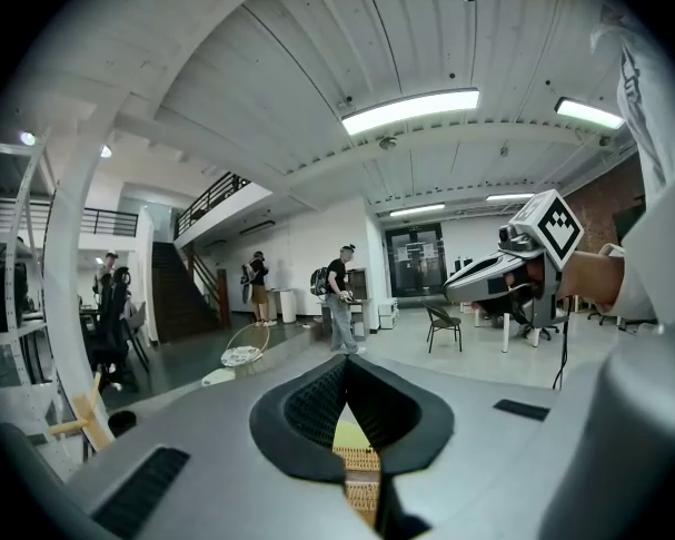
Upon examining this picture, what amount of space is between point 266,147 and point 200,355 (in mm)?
2841

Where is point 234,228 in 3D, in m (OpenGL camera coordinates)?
(-2.928, 1.163, -4.299)

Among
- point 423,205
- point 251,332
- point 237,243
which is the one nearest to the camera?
point 251,332

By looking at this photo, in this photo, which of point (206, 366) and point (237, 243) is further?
point (237, 243)

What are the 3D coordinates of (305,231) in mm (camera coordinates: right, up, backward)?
(-745, 899, -3794)

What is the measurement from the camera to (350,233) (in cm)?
339.7

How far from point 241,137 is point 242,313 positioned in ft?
14.91

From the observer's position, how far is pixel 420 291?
5.09 meters

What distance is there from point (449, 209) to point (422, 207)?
1280 millimetres

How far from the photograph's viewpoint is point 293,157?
210.0 cm

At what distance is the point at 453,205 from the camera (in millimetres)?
3675

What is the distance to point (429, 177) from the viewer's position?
2.73m

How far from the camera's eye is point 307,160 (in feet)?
7.27

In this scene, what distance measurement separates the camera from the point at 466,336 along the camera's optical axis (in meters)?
2.25

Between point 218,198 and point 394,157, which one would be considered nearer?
point 394,157

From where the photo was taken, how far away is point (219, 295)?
10.422 ft

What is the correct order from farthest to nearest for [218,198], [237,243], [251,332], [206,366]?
[237,243] > [218,198] > [251,332] > [206,366]

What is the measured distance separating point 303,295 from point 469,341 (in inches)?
133.99

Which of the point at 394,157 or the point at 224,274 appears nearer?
the point at 394,157

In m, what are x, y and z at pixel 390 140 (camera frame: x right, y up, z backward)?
(0.553, 1.372, -1.474)

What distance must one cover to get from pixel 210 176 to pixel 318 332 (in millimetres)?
7371

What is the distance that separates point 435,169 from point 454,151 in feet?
1.71

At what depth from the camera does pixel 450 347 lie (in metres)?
2.04
